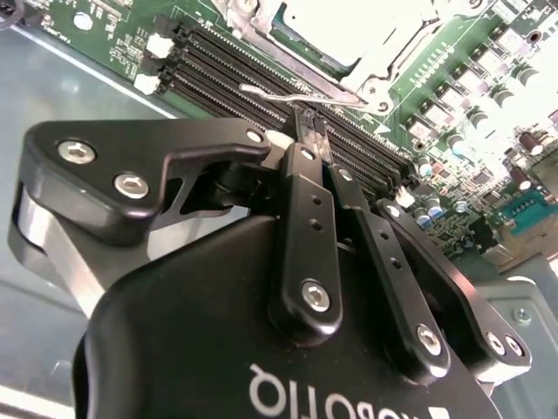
Which has the lower depth value, the spot at (535, 273) or the spot at (206, 133)?
the spot at (206, 133)
For the spot at (34, 37) and the spot at (463, 346), whose distance to the camera is larger?
the spot at (34, 37)
How far do you reckon the spot at (206, 133) is from the spot at (535, 273)? I need it in inches.
around 7.6 in
The spot at (308, 136) — depth? I need it in inches.
around 5.7 in
Give me the range from the camera to the spot at (23, 78). I need it in inches.
around 5.9 in
Depth of the spot at (490, 33) from the viewer? I need it in inches.
around 6.0 in
